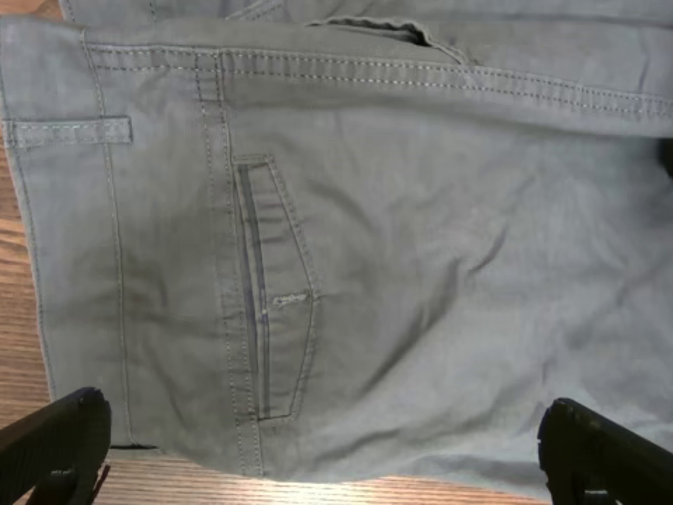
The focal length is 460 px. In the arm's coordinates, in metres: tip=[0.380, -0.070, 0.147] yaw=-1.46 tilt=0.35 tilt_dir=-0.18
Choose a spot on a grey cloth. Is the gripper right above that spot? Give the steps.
Grey cloth: pixel (375, 246)
Going straight down, the gripper lands at: (298, 283)
Gap right in the picture ≈ 0.041 m
Gap up in the picture ≈ 0.020 m
Picture right, in the arm's axes = (cos(yaw), sin(yaw)) = (cos(-1.46), sin(-1.46)) = (0.111, -0.994)
Picture up, in the arm's axes = (-sin(yaw), cos(yaw)) = (0.994, 0.111)
Move = gap right * picture right + gap up * picture up = 0.041 * (0.111, -0.994) + 0.020 * (0.994, 0.111) = (0.024, -0.039) m
Goal = tip + move = (0.380, -0.070) + (0.024, -0.039) = (0.404, -0.109) m
Distance to move = sqrt(0.024^2 + (-0.039)^2) = 0.046 m
Lined up (within 0.02 m)? 0.046 >= 0.02, so no
